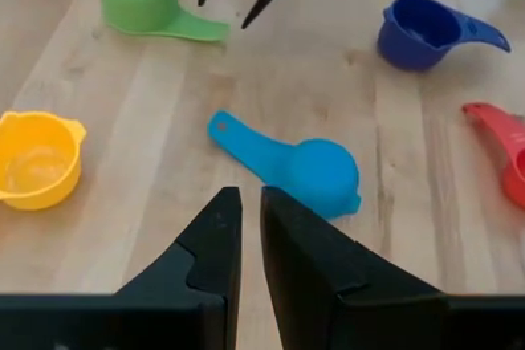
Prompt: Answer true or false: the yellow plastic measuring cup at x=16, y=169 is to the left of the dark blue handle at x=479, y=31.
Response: True

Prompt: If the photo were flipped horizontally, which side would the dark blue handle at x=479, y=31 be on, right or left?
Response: Left

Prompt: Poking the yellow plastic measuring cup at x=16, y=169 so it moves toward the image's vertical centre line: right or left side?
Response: Left

